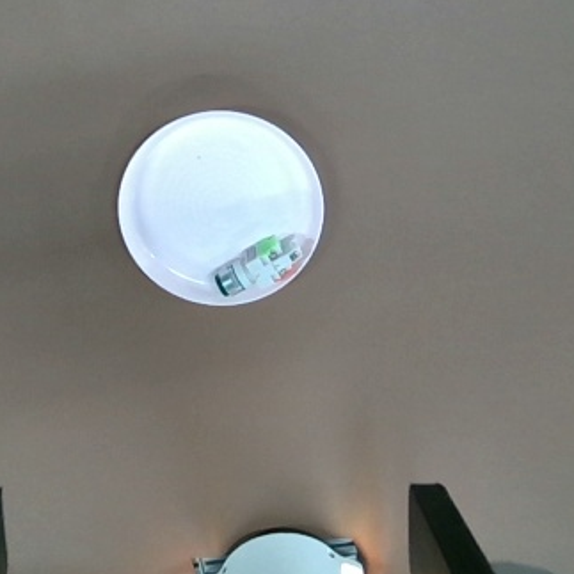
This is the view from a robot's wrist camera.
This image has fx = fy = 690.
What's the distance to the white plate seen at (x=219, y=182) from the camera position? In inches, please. 24.6 inches
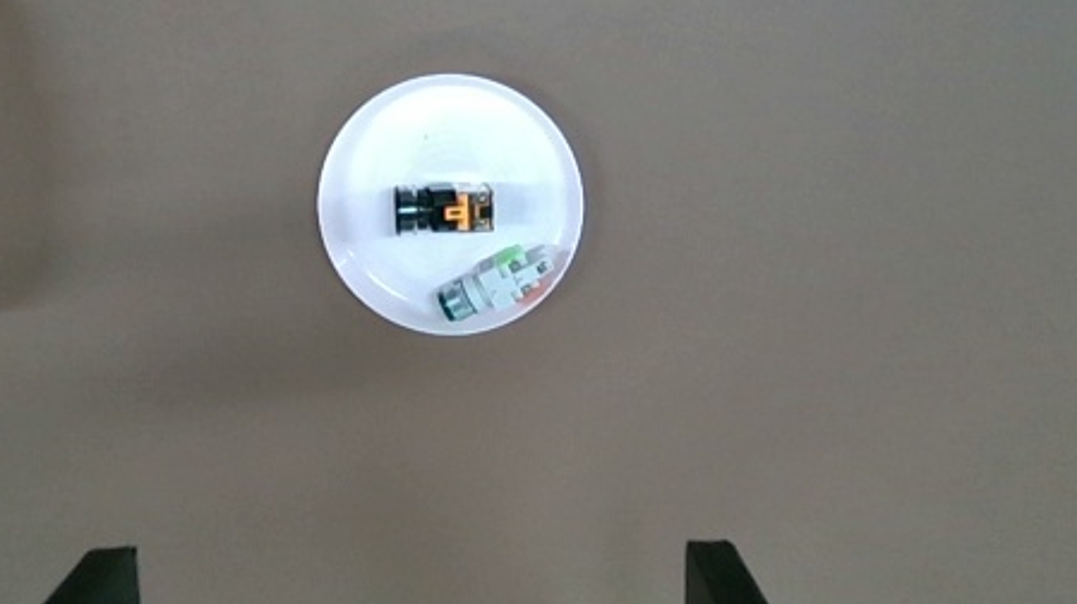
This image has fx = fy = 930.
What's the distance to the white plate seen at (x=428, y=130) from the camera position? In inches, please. 25.6 inches
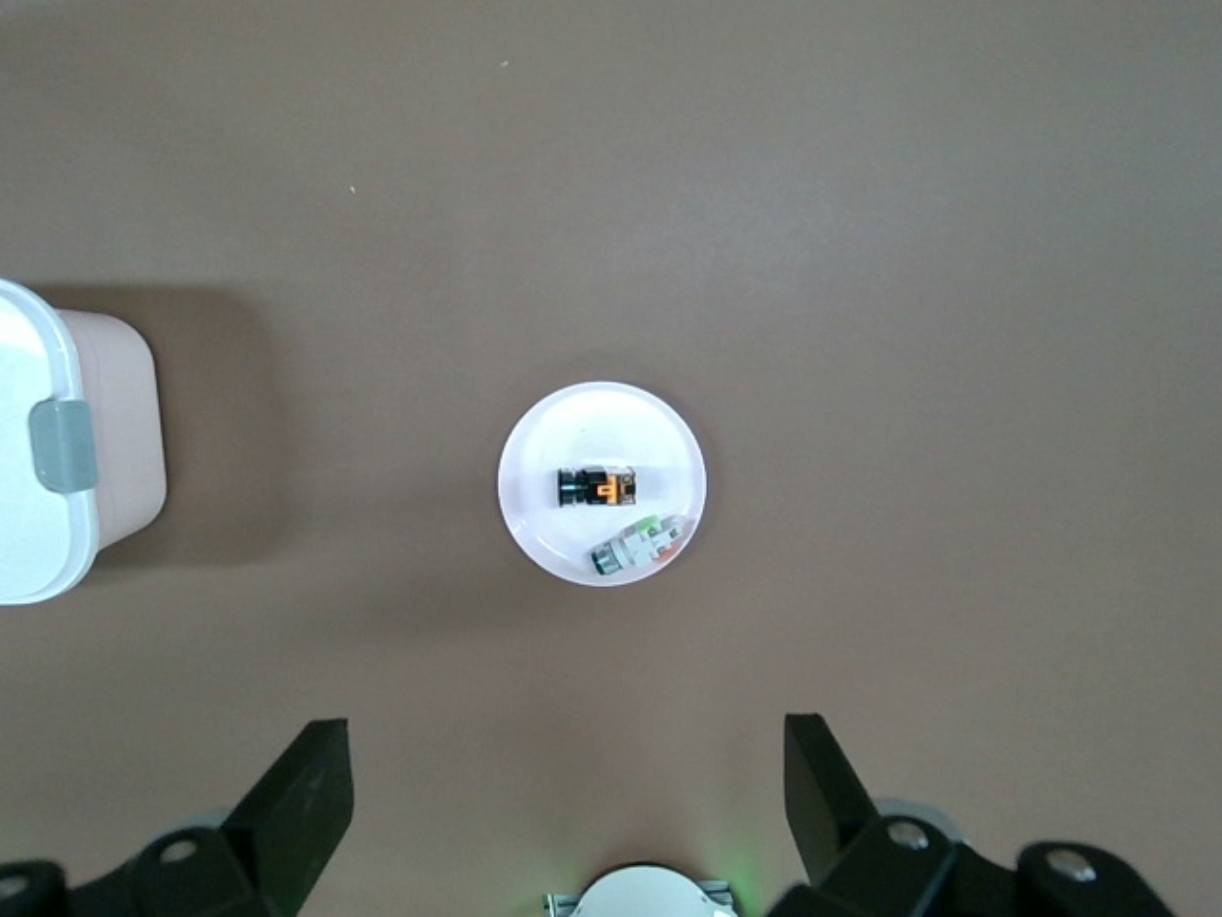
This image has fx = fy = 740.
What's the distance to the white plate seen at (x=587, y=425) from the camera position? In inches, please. 26.1 inches
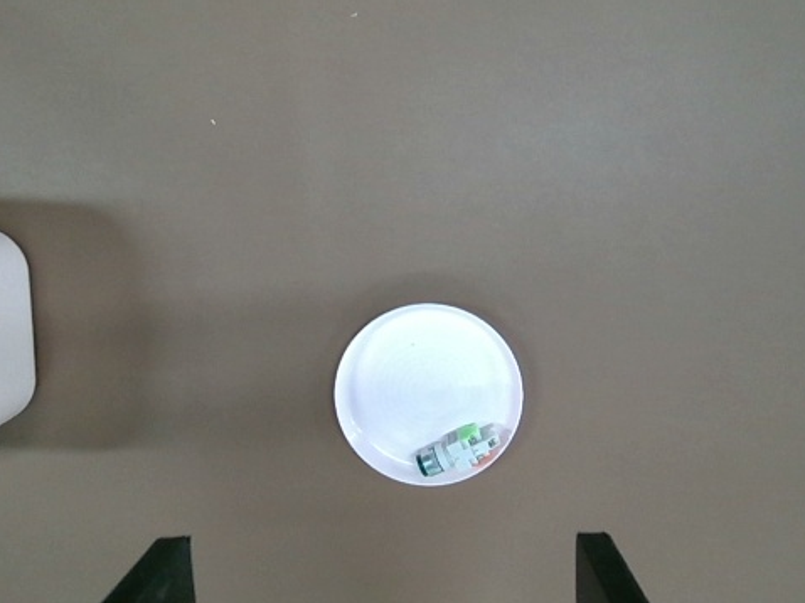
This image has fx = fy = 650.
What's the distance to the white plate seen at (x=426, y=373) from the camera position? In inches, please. 25.6 inches
